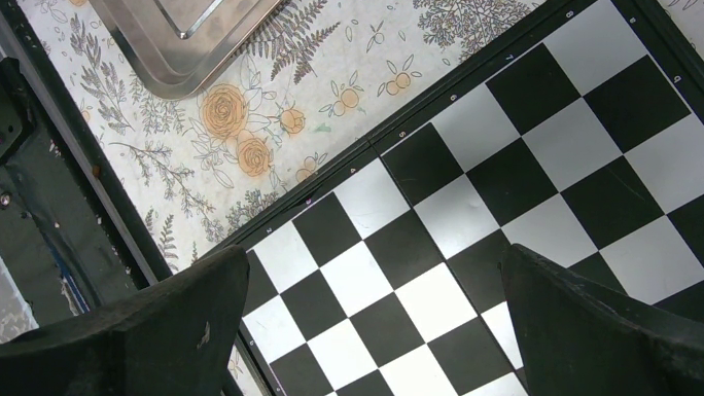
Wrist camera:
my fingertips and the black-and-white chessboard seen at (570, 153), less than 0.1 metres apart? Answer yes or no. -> no
